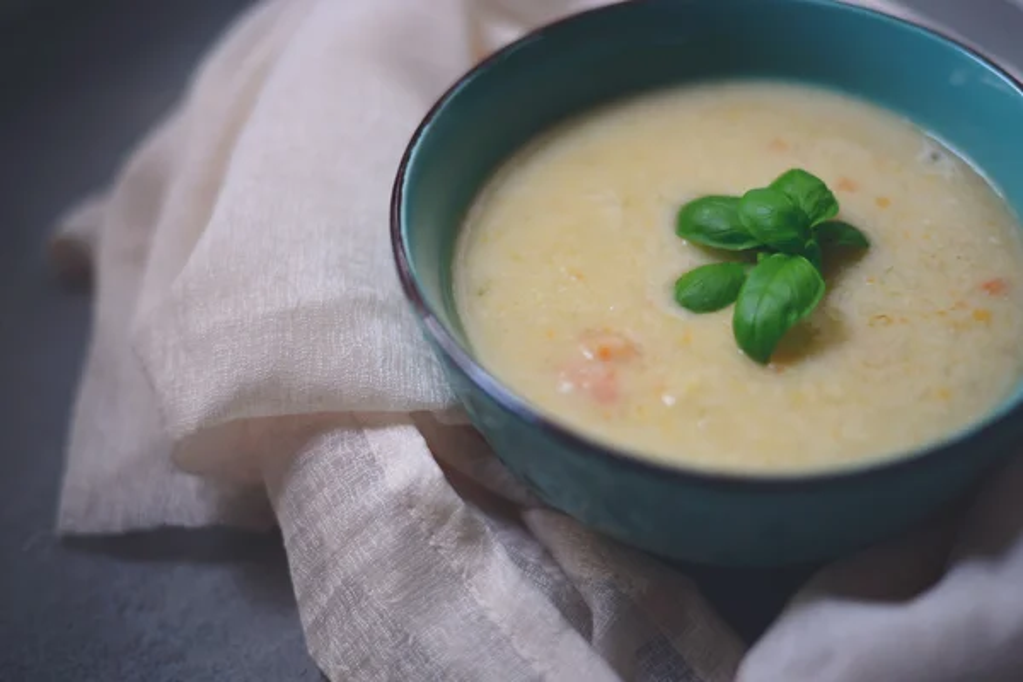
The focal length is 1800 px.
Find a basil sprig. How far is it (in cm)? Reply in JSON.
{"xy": [776, 251], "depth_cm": 41.2}
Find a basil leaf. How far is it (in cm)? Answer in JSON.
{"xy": [774, 302], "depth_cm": 39.2}
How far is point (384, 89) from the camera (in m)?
0.489
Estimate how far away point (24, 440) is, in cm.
49.1
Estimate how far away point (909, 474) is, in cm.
35.9
